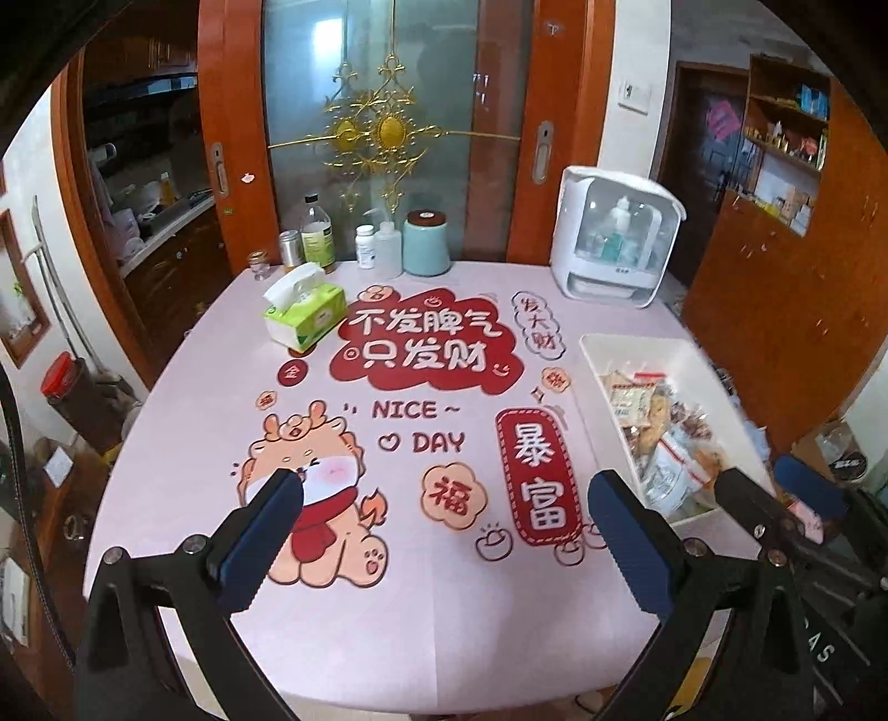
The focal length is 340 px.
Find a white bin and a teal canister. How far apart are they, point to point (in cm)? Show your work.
White bin: pixel (605, 354), depth ≈ 52.3 cm
Teal canister: pixel (427, 256), depth ≈ 73.3 cm
Gap in the image plane ≈ 38.3 cm
Depth gap = 73.3 - 52.3 = 21.0 cm
Total distance = √(gap in the image plane² + depth gap²) = √(38.3² + 21.0²) = 43.7 cm
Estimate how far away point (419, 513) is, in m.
0.39
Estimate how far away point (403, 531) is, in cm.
36.9
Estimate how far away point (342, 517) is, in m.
0.37
